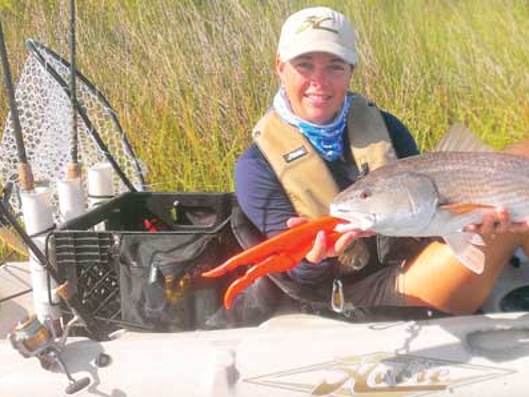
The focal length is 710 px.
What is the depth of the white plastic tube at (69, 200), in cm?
310.9
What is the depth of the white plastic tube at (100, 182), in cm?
337.7
